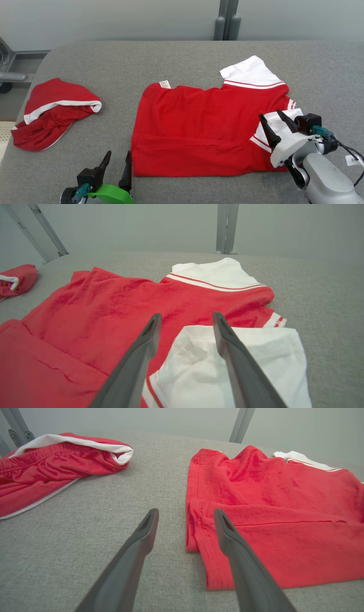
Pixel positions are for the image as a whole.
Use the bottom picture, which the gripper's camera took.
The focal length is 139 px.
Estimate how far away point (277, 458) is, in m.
0.250
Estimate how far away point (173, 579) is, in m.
0.132
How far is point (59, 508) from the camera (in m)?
0.165
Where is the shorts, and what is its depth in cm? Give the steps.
Position in the image: (56, 461)
Endpoints: (45, 434), (67, 486)
Span in pixels = √((67 - 45)² + (486 - 434)²) = 56 px
Actual span ≈ 7.4 cm
Distance = focal length · actual span / span in pixels = 139 · 7.4 / 56 = 18.4 cm
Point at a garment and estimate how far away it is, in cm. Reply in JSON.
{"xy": [270, 507], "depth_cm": 17.0}
